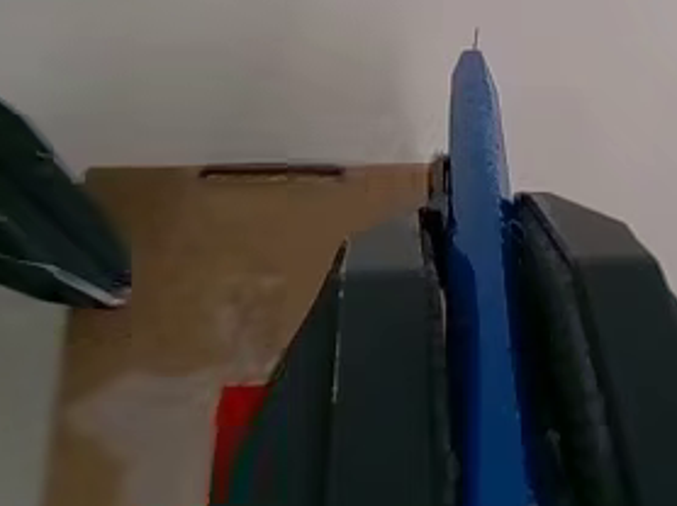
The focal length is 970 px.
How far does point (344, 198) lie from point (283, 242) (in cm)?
1.9

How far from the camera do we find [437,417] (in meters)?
0.065

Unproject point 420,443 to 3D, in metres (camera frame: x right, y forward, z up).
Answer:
(0.005, 0.064, -0.012)

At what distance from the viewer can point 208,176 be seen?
0.817 ft

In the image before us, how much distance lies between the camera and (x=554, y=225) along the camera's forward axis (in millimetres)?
81

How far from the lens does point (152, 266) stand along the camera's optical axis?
0.239m

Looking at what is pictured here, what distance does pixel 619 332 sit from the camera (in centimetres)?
6.8

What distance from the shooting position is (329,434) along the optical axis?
2.56 inches

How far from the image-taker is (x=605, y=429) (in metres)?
0.063

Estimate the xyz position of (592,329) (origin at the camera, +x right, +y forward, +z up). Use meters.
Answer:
(0.018, 0.068, -0.005)

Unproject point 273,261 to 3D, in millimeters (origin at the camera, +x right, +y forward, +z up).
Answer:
(-15, 239, -1)

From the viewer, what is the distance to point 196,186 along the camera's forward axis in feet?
0.813

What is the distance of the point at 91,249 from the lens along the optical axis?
0.678 feet
